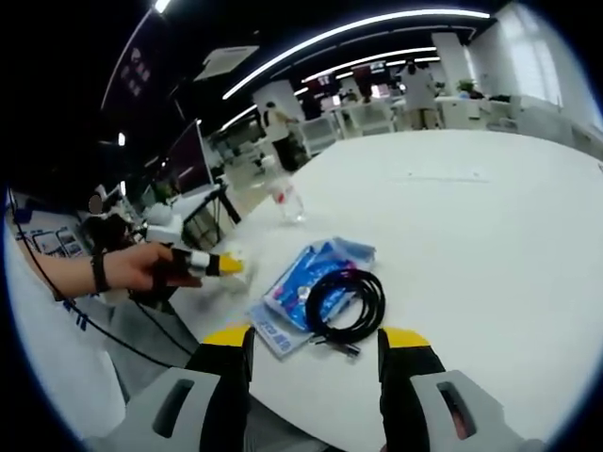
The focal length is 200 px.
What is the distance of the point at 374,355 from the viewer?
0.645 feet

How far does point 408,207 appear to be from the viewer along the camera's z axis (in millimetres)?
388

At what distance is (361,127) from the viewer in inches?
94.66

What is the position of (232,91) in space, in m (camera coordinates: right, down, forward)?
(-1.893, -3.470, 3.637)

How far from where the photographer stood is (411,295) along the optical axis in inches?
9.44

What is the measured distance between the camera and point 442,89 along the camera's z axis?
254.5 cm

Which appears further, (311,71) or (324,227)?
(311,71)

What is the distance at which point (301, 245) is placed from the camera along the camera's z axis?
0.425 metres

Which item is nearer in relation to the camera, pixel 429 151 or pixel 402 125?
pixel 429 151

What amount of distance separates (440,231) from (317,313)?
25.2cm

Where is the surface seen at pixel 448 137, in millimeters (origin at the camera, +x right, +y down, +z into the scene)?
(606, -431, 642)

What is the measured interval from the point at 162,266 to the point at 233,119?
5.224m

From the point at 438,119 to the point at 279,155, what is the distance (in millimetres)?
2820

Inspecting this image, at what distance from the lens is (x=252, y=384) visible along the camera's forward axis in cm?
21.1

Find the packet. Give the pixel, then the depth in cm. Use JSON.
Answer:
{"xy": [303, 283], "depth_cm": 29.6}

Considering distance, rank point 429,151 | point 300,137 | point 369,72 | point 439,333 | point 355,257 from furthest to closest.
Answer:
1. point 300,137
2. point 369,72
3. point 429,151
4. point 355,257
5. point 439,333

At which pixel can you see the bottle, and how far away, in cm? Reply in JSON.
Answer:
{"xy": [288, 199], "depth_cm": 47.1}

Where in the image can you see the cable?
(344, 303)

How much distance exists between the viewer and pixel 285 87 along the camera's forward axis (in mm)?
3780
